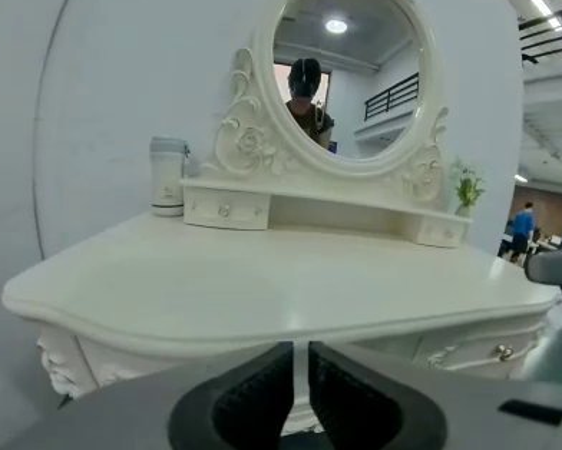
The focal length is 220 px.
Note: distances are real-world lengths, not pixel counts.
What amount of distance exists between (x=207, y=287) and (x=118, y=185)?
519 mm

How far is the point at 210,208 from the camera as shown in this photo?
0.42m

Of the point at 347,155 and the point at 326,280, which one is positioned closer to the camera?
the point at 326,280

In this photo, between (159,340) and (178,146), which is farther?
(178,146)

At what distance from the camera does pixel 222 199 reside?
417 millimetres

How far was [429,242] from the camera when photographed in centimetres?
49.3

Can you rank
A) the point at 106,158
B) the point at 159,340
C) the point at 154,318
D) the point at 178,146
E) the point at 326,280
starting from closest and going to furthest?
the point at 159,340, the point at 154,318, the point at 326,280, the point at 178,146, the point at 106,158

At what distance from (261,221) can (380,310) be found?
0.30m

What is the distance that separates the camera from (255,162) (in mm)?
523

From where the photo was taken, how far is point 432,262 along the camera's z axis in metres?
0.37

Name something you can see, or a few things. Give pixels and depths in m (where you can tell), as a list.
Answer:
- jar (168, 175): 0.459 m
- oval mirror (341, 59)

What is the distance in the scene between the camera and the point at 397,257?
385 mm

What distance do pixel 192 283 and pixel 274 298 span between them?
3.67 inches

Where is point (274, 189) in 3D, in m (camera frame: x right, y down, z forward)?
(-0.013, -0.070, 0.425)

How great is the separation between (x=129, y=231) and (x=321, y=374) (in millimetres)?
415

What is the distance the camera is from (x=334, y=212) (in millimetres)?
551

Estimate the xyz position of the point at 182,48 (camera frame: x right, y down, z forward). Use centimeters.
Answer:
(-26.7, -46.7, 46.0)

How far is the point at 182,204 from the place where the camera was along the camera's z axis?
0.48m
